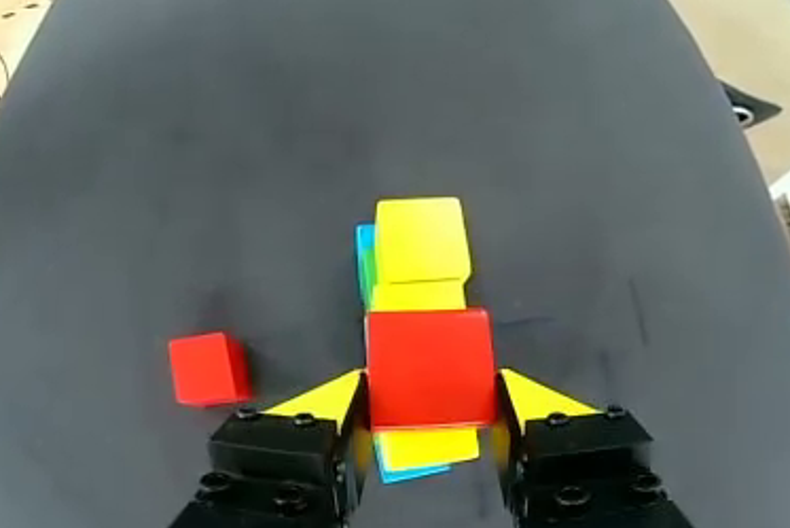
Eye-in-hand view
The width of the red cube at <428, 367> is 3 cm.
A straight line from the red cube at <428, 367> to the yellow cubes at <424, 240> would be 5 cm long.
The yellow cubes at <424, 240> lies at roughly 15 cm from the camera.
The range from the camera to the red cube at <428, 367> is 11 cm.
